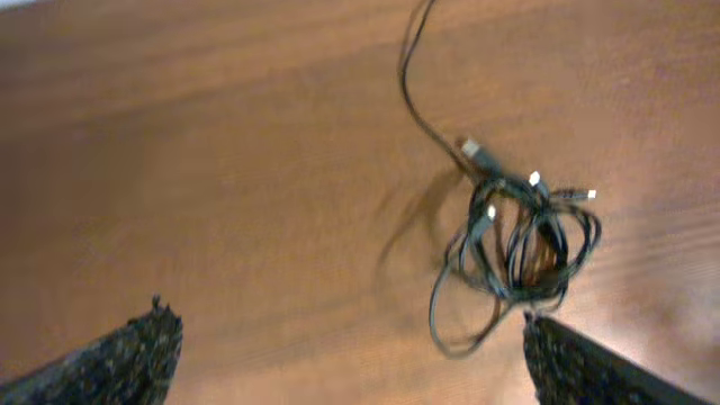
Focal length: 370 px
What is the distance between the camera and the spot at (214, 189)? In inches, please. The depth is 13.9 in.
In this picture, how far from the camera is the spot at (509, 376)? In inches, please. Approximately 12.5 in.
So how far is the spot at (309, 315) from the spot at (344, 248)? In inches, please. 2.7 in
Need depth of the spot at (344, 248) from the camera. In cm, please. Estimated at 34.0 cm.
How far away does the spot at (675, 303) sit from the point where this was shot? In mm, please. I'd say 325 mm.
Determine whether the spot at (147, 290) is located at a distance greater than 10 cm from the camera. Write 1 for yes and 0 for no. 1
